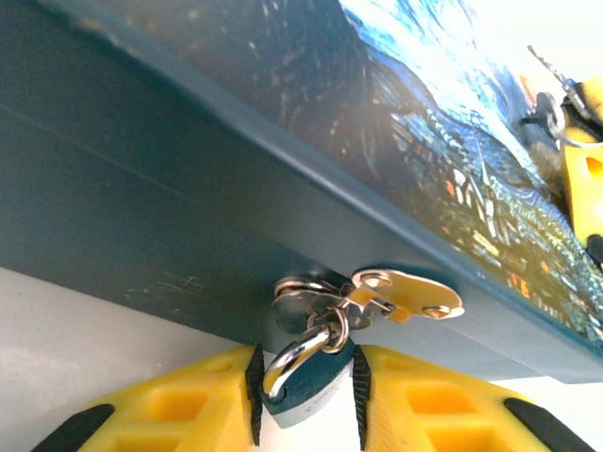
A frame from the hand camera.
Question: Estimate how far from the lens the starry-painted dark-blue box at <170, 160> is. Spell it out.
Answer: four centimetres

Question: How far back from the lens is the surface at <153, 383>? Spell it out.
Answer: seven centimetres

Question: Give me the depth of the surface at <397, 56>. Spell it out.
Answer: seven centimetres

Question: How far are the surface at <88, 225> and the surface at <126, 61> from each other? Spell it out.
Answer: four centimetres

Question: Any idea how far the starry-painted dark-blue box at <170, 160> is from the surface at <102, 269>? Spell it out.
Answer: four centimetres

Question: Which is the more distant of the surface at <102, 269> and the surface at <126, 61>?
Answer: the surface at <102, 269>

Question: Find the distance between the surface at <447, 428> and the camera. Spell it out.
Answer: six centimetres

